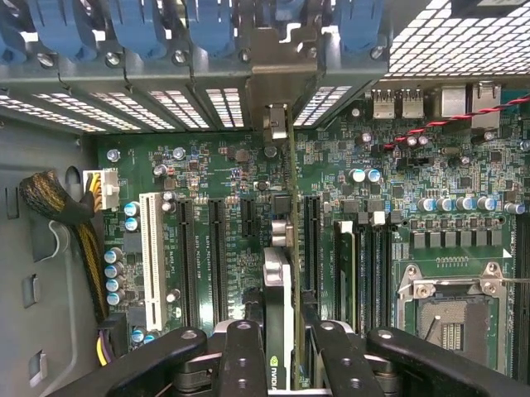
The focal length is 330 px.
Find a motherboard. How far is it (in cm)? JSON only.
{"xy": [407, 231], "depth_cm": 21.5}
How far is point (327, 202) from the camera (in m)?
0.21
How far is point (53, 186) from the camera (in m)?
0.14
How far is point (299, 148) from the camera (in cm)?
21.0
